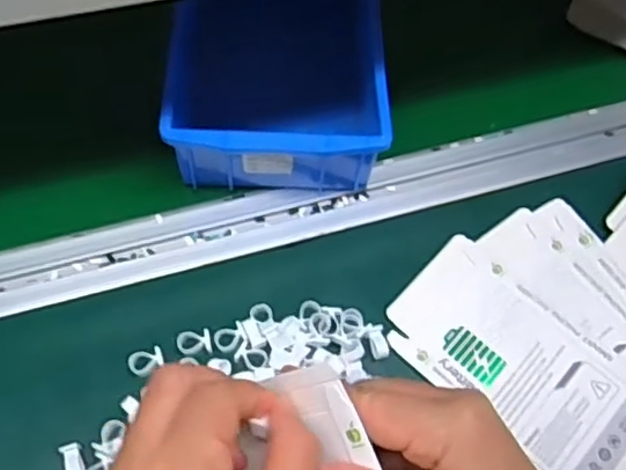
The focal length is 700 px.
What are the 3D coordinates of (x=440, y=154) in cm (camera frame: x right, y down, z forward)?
(8.8, -5.6, 48.5)

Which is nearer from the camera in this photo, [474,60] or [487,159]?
[487,159]

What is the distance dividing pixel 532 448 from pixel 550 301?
8.9cm

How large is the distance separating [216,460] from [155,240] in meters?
0.210

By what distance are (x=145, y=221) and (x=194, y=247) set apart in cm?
3.5

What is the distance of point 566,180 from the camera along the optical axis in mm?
462

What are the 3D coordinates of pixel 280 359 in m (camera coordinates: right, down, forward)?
(-0.018, 0.069, 0.391)

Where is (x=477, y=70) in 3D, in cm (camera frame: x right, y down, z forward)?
(13.8, -13.9, 58.9)

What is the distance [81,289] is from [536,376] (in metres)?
0.275

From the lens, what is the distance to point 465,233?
0.444 meters

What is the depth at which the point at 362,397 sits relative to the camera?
29.2 cm

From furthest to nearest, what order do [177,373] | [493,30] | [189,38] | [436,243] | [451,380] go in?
[493,30]
[189,38]
[436,243]
[451,380]
[177,373]

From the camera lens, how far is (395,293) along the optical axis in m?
0.422

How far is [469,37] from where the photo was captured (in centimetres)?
58.5

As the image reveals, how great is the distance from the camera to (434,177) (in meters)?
0.472

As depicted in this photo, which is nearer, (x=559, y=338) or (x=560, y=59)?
(x=559, y=338)

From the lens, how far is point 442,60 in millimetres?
601

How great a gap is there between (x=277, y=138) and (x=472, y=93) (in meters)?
0.250

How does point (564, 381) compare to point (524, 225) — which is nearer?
point (564, 381)

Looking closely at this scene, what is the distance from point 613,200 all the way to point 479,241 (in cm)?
9.7

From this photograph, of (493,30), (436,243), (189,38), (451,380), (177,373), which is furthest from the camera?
(493,30)

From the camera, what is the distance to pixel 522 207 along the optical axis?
0.456 meters

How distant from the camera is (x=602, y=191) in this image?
458 mm
